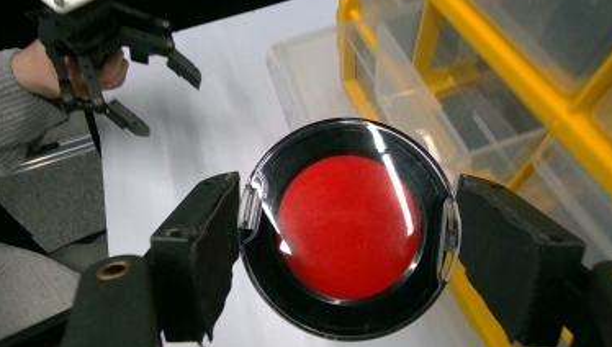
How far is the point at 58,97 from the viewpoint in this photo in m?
0.391

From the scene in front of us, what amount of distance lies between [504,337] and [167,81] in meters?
0.490

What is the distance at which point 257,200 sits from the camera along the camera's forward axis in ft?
0.339

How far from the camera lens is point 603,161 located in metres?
0.145

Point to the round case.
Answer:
(351, 220)

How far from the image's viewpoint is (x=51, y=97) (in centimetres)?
37.5

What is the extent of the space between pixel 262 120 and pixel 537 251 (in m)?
0.402

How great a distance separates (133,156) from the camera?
17.12 inches

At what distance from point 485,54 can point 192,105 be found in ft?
1.226

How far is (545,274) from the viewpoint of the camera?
6.7 centimetres

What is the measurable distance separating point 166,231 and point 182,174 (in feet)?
1.199

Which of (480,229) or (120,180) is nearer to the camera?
(480,229)

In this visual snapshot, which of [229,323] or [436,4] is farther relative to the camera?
[229,323]

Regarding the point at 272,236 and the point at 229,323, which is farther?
the point at 229,323

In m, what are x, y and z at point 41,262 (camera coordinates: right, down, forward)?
(-0.324, 0.109, 0.437)

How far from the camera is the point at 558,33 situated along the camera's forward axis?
0.159m

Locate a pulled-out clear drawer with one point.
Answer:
(326, 64)

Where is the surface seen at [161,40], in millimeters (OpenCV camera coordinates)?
(-142, -131, 349)

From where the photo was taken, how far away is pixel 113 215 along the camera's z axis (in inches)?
15.52
